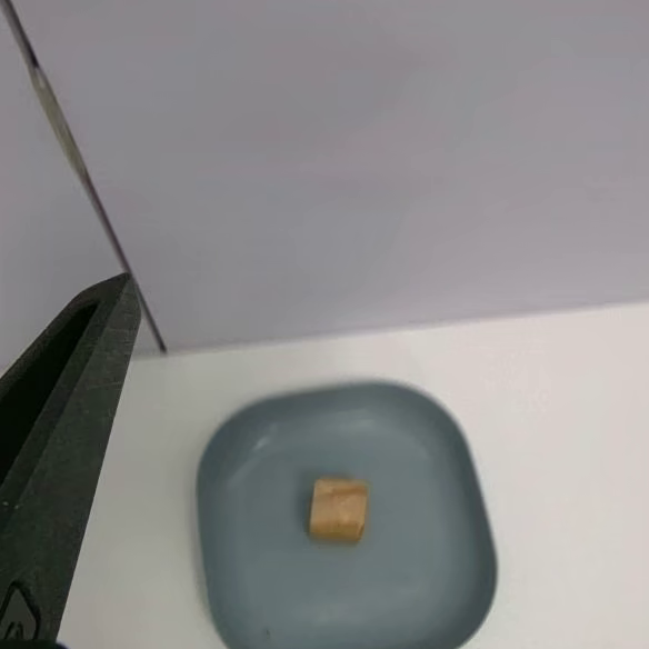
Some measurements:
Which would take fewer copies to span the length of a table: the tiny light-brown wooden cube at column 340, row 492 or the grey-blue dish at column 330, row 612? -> The grey-blue dish
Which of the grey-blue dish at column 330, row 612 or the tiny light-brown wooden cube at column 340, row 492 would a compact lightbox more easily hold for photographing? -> The tiny light-brown wooden cube
